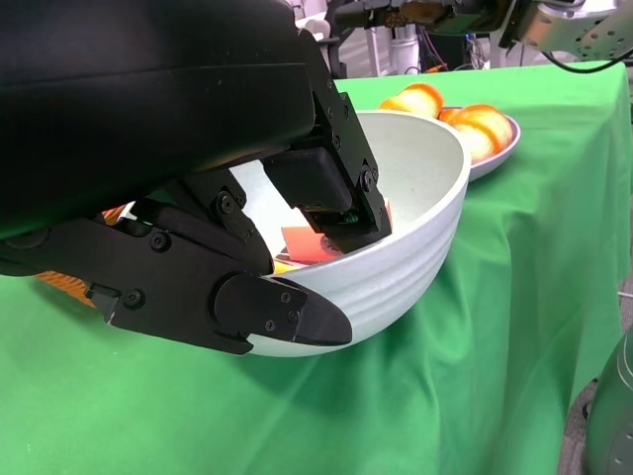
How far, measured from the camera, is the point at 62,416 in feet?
0.760

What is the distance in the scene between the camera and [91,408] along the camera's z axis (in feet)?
0.760

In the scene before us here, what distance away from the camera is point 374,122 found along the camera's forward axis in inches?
11.88

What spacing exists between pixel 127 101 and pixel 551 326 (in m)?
0.444

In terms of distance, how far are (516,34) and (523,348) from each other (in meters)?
0.276

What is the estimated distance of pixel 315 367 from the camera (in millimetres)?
221

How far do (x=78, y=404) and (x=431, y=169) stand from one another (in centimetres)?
27.5

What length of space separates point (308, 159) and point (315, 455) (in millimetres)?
138

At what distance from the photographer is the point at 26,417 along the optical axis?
0.237m

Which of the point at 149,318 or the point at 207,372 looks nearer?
the point at 149,318

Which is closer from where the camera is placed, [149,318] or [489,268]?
[149,318]

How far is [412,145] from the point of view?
284 millimetres

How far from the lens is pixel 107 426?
219 mm

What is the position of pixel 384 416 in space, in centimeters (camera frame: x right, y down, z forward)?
(3.0, 8.8, 19.0)

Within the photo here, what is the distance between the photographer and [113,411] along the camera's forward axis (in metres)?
0.227

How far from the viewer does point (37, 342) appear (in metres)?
0.295

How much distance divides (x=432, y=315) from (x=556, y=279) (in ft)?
0.689

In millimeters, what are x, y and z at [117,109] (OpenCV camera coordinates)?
(-35, -22, 65)

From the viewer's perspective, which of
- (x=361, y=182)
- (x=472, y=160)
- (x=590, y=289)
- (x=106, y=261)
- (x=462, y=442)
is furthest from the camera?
(x=590, y=289)

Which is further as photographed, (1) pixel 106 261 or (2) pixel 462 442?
(2) pixel 462 442

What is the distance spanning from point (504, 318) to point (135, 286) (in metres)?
0.256

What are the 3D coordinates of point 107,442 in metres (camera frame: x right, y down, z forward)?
(-0.119, 0.112, 0.210)

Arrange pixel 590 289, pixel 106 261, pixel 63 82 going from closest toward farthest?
1. pixel 63 82
2. pixel 106 261
3. pixel 590 289
